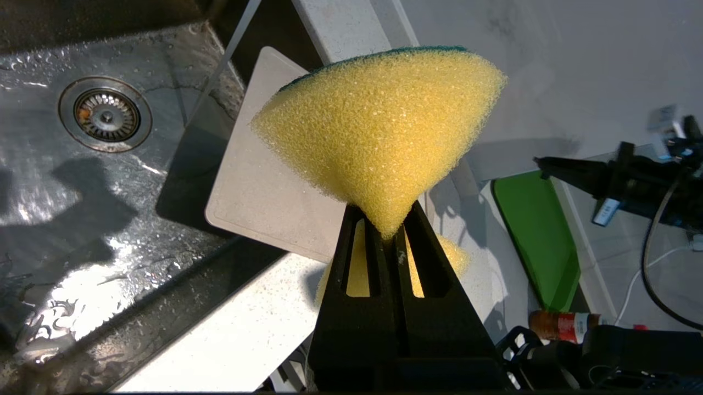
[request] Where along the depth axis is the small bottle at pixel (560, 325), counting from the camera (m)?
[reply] Around 0.747 meters.
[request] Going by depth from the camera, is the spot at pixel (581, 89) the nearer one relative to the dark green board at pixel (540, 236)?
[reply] yep
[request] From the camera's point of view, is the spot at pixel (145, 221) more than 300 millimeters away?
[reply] yep
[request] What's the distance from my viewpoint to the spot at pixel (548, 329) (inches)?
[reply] Its depth is about 29.9 inches.
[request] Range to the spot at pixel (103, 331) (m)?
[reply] Close to 0.479 meters.
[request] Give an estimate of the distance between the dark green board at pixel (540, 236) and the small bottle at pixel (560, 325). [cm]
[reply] It's about 23.6 centimeters.
